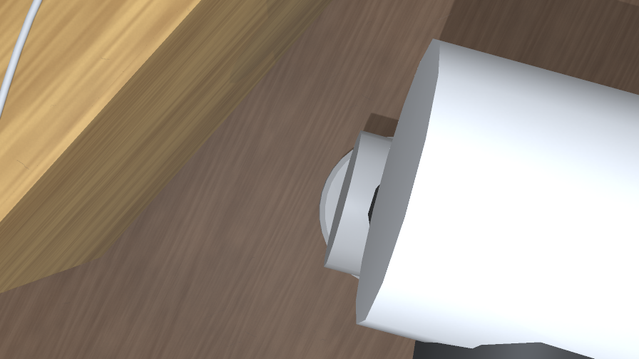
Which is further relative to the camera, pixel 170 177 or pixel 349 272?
pixel 170 177

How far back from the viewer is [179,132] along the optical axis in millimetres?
514

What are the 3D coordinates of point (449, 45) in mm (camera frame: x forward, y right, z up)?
(223, 36, 37)

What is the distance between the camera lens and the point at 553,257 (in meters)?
0.200

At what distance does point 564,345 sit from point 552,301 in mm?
16

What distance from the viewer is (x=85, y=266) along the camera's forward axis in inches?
25.18

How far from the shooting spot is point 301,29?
2.039 ft

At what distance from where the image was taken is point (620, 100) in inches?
8.66

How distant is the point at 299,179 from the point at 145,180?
142 mm

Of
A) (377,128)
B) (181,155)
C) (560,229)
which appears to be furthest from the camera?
(377,128)

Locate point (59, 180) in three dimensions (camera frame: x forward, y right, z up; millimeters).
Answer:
(354, -114, 0)

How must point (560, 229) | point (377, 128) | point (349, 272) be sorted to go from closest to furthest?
point (560, 229) → point (349, 272) → point (377, 128)

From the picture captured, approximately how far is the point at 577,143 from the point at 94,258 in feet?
1.566

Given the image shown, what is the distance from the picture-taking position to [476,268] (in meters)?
0.203

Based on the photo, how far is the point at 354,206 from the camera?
46.3 centimetres

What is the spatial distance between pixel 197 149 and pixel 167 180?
34 millimetres

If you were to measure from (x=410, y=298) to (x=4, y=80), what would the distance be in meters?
0.199

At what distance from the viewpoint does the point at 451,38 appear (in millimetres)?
647

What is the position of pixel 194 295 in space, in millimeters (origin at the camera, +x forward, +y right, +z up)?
(641, -99, -92)

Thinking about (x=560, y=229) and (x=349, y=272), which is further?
(x=349, y=272)

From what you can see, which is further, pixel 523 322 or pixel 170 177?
pixel 170 177

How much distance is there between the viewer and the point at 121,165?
44.1cm

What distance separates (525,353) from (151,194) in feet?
1.445
